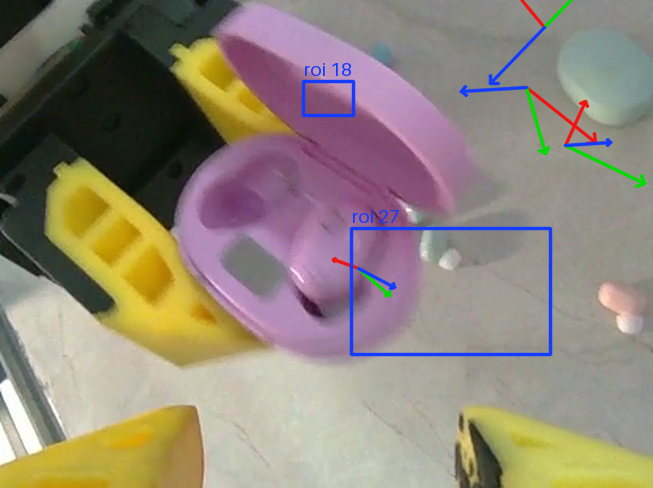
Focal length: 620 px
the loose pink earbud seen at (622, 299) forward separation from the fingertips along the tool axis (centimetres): 18.1
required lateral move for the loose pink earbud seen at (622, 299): right
